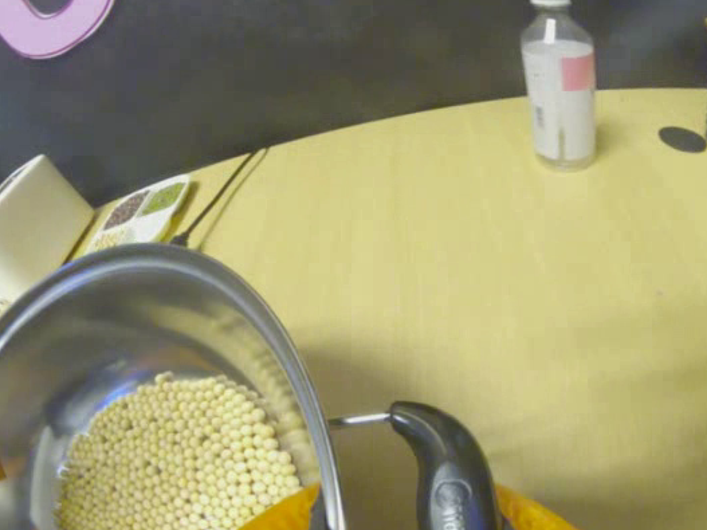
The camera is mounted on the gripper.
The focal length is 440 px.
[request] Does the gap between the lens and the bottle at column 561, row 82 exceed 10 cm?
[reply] yes
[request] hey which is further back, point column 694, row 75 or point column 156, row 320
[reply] Point column 694, row 75, it's more distant.
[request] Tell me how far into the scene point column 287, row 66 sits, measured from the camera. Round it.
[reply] 48 cm from the camera.
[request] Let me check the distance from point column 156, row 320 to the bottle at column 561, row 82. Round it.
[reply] My estimate is 35 cm.
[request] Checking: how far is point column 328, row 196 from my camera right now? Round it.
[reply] That's 45 cm.
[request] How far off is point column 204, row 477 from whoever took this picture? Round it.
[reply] 18 cm.
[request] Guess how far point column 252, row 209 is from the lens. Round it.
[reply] Depth: 48 cm.
